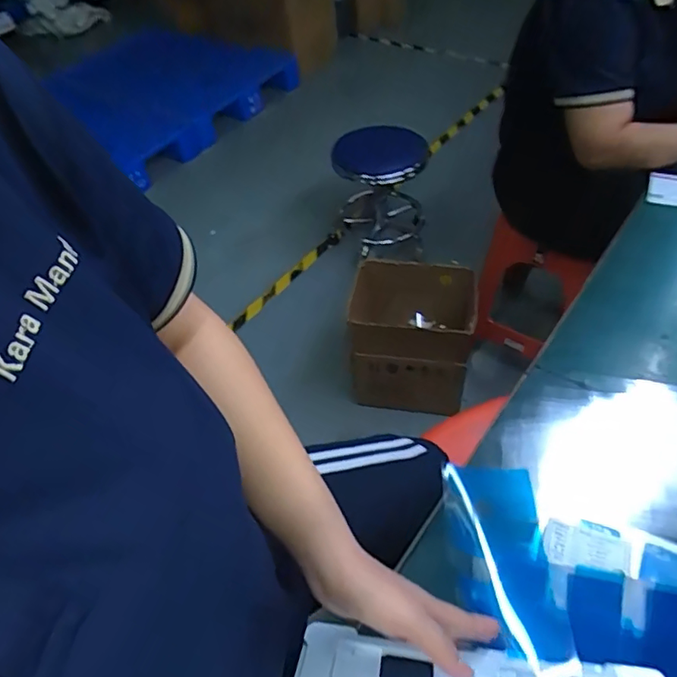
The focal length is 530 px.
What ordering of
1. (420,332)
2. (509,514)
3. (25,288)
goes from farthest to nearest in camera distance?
(420,332)
(509,514)
(25,288)

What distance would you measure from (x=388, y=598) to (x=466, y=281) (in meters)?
1.052

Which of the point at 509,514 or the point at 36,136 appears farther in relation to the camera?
the point at 509,514

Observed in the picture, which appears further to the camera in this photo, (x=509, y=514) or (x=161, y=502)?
(x=509, y=514)

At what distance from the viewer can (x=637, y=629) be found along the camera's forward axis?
1.507 feet

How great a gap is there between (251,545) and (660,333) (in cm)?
63.0

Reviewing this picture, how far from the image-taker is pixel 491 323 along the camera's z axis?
4.818 feet

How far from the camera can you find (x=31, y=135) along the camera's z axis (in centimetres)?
21.8

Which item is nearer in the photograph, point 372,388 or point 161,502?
point 161,502

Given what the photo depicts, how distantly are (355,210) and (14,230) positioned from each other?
1868 millimetres

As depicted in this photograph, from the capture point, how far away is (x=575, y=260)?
3.960ft

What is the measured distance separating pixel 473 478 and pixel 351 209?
5.262 ft

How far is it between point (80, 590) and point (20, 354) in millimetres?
86

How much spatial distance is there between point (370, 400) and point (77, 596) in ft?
4.317

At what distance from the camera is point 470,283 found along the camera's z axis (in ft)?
4.322

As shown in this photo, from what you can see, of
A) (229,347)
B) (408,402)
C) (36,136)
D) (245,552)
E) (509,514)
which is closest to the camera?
(36,136)

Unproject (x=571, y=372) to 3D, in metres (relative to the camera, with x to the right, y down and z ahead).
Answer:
(0.297, 0.043, 0.682)

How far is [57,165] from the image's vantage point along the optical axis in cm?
22.8

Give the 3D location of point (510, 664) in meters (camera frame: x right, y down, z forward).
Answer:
(0.136, 0.258, 0.422)

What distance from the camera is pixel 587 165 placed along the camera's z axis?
1.027m

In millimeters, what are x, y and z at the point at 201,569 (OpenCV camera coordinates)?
(-61, 103, 238)

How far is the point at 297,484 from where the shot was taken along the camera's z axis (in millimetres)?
393

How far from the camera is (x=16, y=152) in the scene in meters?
0.211
